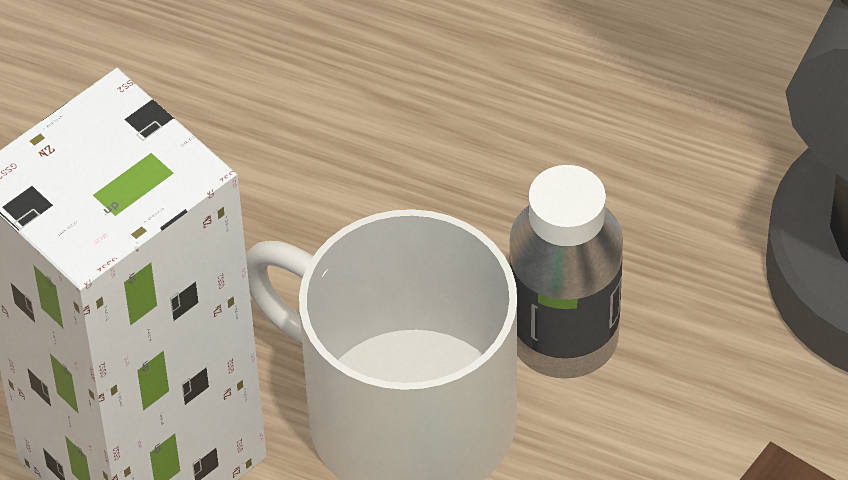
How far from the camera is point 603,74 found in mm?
1592

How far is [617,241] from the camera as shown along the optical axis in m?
1.454

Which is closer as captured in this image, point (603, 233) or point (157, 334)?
point (157, 334)

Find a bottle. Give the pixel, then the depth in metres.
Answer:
(566, 274), 1.444 metres

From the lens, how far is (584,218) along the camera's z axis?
1.429 metres

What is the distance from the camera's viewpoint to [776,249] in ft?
4.911

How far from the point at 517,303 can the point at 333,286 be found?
0.076 meters

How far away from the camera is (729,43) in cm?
160.0

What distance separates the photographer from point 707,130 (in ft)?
5.160

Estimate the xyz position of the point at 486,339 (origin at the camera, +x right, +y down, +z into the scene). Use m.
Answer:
(0.025, 0.040, 1.491)

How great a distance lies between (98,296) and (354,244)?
16.9cm

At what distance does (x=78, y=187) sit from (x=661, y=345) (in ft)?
0.977

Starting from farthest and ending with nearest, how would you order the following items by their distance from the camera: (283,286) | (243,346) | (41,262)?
(283,286) → (243,346) → (41,262)

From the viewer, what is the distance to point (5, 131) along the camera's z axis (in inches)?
62.20

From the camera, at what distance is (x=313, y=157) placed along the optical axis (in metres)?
1.569

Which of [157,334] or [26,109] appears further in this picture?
[26,109]

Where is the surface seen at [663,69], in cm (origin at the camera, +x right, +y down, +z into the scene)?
(10.4, -7.4, 159.2)

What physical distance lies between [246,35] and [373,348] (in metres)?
0.178
